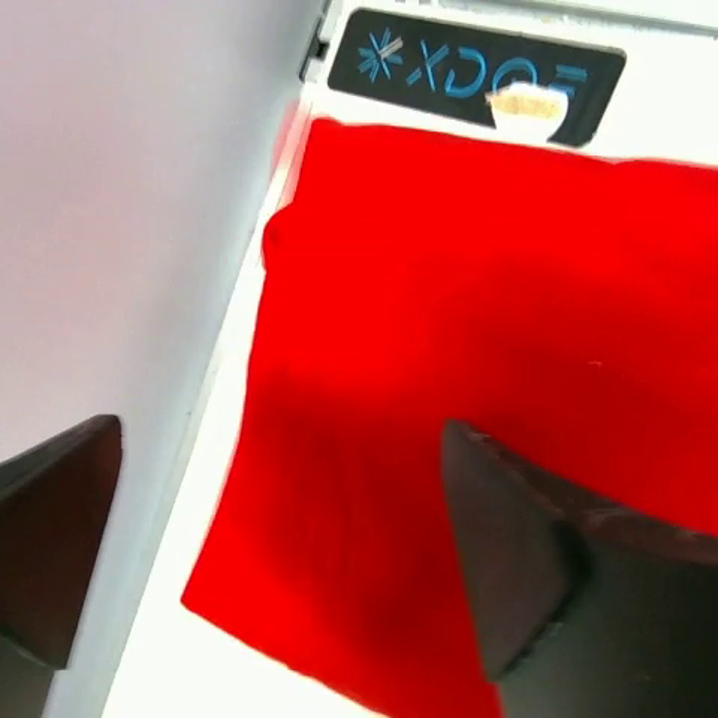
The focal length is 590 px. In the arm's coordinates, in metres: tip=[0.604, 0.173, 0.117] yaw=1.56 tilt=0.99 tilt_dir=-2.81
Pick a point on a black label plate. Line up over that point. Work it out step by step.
Black label plate: at (476, 77)
Spot straight below the gripper: (403, 411)
Error right in the image ≈ 0.032 m
Error up in the image ≈ 0.131 m
Image right, in the arm's axes = (cos(yaw), sin(yaw)) = (cos(1.56), sin(1.56)) = (0.011, 1.000)
Image up, in the arm's axes = (-sin(yaw), cos(yaw)) = (-1.000, 0.011)
Move = error right · image right + error up · image up = 0.032 · (0.011, 1.000) + 0.131 · (-1.000, 0.011) = (-0.131, 0.033) m
Target = tip + move = (0.604, 0.173) + (-0.131, 0.033) = (0.473, 0.206) m
Distance to move = √((-0.131)² + 0.033²) = 0.135 m
Already lined up (within 0.02 m)? 0.135 ≥ 0.02, so no
